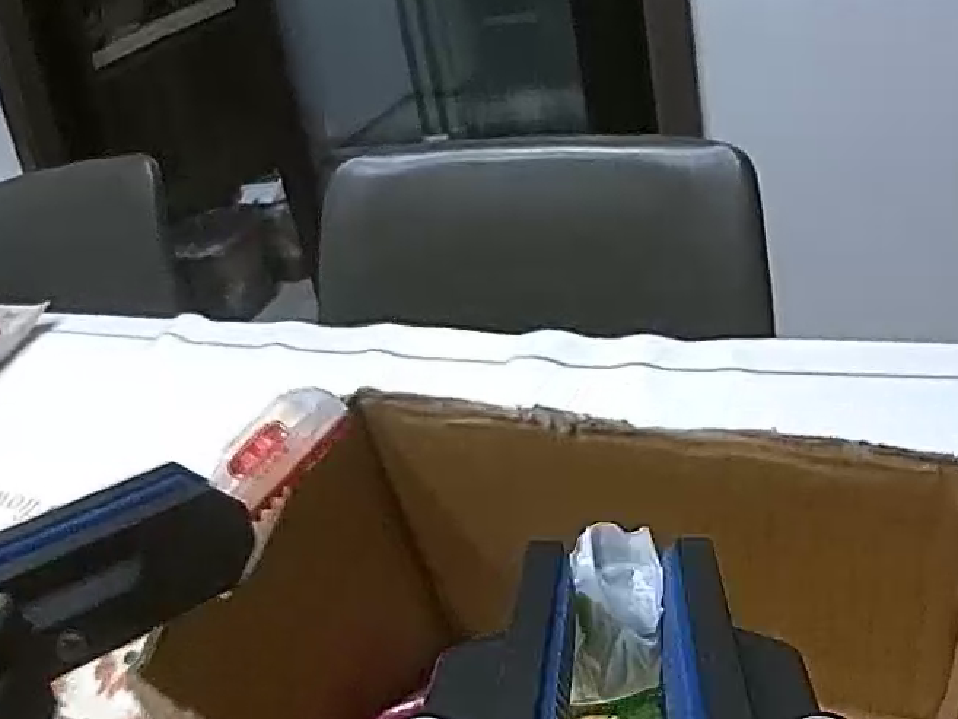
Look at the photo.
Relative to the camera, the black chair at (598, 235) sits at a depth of 659 mm.
